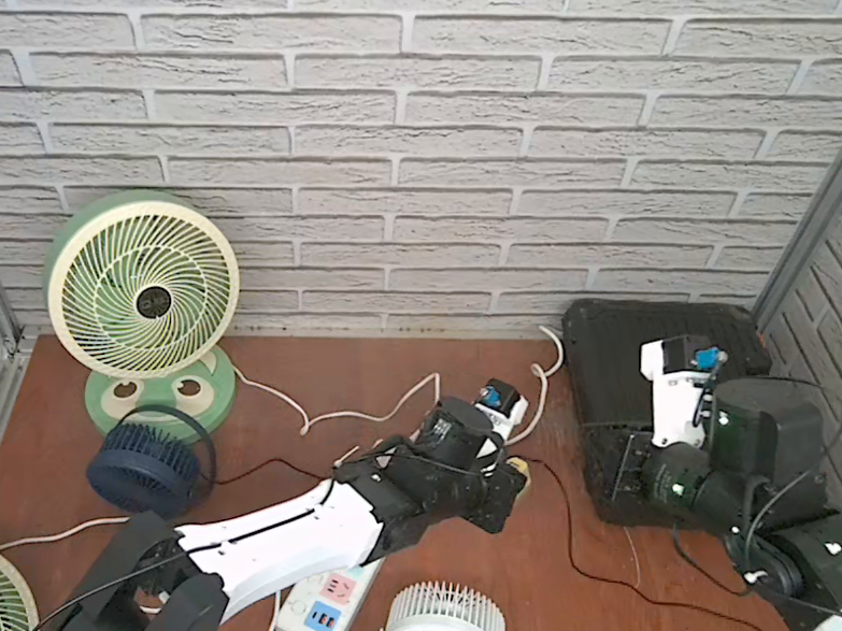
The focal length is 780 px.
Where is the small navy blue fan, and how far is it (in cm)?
(136, 470), 92.0 cm
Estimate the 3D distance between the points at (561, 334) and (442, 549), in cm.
41.0
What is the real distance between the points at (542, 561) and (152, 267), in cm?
60.1
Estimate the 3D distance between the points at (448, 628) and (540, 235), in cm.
60.9
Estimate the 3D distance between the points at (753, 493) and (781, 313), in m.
0.792
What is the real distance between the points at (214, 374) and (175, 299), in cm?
21.6
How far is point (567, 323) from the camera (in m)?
1.175
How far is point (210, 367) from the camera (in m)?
1.155
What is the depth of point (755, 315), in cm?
119.7
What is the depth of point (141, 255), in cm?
90.3
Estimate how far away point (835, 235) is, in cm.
106.8
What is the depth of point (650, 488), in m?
0.640
